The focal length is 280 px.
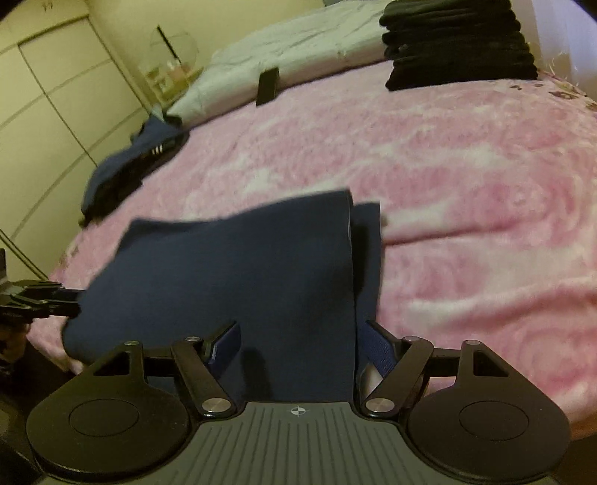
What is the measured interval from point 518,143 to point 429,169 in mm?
139

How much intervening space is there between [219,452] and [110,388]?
0.04m

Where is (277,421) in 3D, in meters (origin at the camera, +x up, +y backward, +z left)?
(-0.036, -0.053, 0.005)

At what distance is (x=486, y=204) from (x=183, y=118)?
110.3 centimetres

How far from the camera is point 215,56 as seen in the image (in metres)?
1.30

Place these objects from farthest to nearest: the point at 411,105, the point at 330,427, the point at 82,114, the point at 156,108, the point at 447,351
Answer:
the point at 82,114 > the point at 156,108 > the point at 411,105 > the point at 447,351 > the point at 330,427

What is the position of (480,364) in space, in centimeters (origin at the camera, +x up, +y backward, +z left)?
(-3.6, -7.3, -6.0)

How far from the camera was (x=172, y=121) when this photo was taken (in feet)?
3.11

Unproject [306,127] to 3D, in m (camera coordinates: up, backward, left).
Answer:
(0.263, -0.525, -0.012)

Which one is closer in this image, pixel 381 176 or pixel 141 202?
pixel 381 176

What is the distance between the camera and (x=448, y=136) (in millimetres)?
324

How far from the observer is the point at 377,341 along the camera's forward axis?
0.373 feet

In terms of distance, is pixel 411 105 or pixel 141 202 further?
pixel 141 202

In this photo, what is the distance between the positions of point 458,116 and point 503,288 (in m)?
0.32

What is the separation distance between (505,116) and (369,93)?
1.082ft

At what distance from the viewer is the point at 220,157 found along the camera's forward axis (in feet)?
1.99

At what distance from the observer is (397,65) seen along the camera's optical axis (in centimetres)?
45.7

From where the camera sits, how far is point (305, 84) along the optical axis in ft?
2.56

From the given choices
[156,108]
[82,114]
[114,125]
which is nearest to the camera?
[156,108]

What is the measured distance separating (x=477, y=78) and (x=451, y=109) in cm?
14.0

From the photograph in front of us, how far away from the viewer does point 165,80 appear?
1.75 m

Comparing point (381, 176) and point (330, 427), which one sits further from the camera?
point (381, 176)

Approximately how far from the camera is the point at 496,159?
25.5 centimetres
